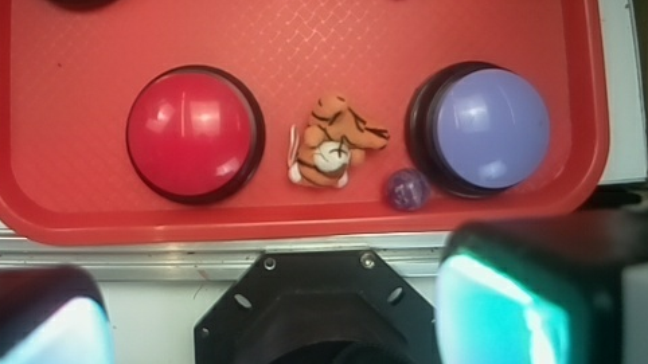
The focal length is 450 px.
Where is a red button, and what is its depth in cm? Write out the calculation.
Position in the image: (194, 132)
Endpoints: (125, 135), (264, 135)
Size in the image = 264 − 125 = 139 px
True size ≈ 7.9 cm
Distance = focal length × true size / size in the image = 450 × 7.9 / 139 = 25.6 cm
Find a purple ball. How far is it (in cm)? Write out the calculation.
Position in the image: (405, 191)
Endpoints: (388, 199), (425, 181)
Size in the image = √((425 − 388)² + (199 − 181)²) = 41 px
True size ≈ 2.5 cm
Distance = focal length × true size / size in the image = 450 × 2.5 / 41 = 27.4 cm
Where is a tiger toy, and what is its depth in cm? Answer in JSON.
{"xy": [332, 143], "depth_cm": 25.5}
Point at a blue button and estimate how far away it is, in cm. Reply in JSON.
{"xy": [490, 125], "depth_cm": 25.6}
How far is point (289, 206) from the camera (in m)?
0.278
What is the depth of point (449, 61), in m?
0.284
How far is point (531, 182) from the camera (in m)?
0.282
